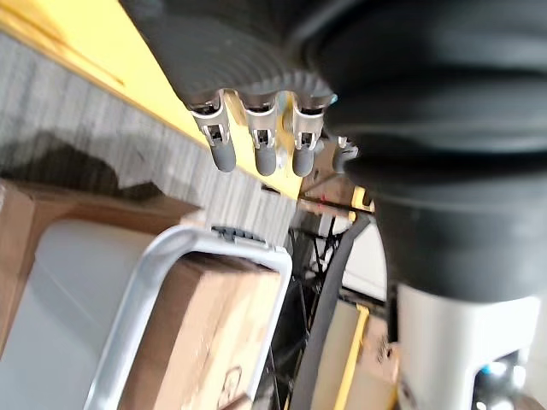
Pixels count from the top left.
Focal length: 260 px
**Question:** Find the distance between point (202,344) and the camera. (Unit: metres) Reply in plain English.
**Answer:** Maybe 0.338 m.

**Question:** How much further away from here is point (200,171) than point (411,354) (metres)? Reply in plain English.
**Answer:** Point (200,171) is farther by 0.861 m.

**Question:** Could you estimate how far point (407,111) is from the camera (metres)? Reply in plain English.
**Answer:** Point (407,111) sits about 0.047 m away.

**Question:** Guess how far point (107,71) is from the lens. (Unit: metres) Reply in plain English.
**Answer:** 0.422 m, roughly.

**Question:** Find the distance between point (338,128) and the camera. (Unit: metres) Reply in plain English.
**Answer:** Depth: 0.063 m.

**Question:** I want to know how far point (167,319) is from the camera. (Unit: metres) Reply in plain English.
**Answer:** The camera is 0.292 m from point (167,319).

